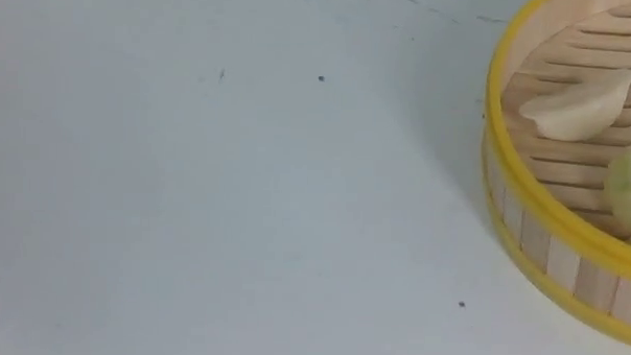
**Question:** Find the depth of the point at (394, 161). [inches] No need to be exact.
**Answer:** 22 inches

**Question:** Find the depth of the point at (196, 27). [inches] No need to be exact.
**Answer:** 26 inches

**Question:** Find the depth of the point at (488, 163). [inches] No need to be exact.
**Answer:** 19 inches

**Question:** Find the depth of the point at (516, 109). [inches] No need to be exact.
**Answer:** 20 inches

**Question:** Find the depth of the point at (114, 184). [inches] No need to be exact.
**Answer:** 22 inches

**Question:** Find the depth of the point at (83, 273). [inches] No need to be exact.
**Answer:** 21 inches

